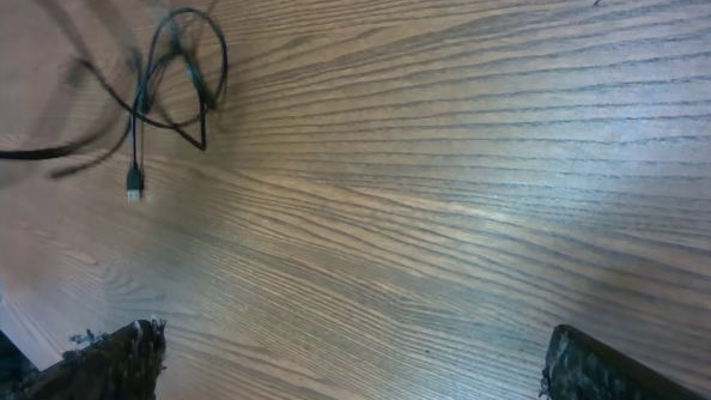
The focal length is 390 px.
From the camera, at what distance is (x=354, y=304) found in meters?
0.31

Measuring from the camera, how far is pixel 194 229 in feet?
1.40

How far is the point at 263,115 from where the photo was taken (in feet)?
1.18

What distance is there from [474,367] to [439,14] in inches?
9.26

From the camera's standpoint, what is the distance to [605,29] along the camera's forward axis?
0.21 meters

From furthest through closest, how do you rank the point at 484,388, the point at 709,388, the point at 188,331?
1. the point at 188,331
2. the point at 484,388
3. the point at 709,388

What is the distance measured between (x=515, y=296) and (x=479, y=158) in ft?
0.29

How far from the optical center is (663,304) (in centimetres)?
19.6

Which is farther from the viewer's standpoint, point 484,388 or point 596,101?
point 484,388

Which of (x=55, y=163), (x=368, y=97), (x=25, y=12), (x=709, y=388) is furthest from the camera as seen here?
(x=25, y=12)

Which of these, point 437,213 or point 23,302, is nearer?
point 437,213

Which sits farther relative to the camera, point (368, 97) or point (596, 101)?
point (368, 97)

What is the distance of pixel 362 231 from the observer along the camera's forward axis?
0.986 ft

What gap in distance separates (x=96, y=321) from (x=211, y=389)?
0.28 m

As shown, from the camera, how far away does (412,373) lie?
0.28m

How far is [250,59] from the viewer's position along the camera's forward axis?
36.6cm

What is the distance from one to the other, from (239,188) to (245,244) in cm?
5.5

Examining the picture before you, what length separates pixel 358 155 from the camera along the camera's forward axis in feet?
0.98

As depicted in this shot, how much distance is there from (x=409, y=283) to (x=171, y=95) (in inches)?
13.68

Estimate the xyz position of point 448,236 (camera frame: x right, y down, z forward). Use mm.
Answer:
(63, 25, 261)

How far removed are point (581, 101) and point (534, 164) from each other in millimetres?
42

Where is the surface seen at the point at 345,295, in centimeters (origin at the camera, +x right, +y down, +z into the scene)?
(-0.8, 7.6, 31.2)

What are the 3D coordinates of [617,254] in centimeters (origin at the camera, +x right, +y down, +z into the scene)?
(14.2, 2.9, 20.6)
